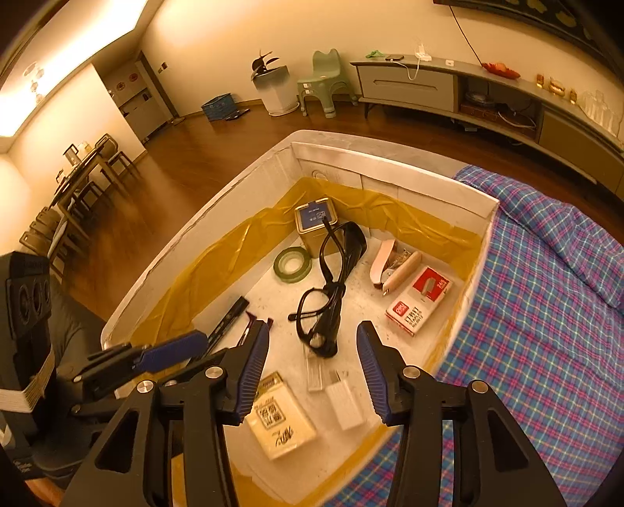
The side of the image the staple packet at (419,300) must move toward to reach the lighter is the left.
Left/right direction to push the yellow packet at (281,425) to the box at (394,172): right.
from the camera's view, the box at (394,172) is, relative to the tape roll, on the right.
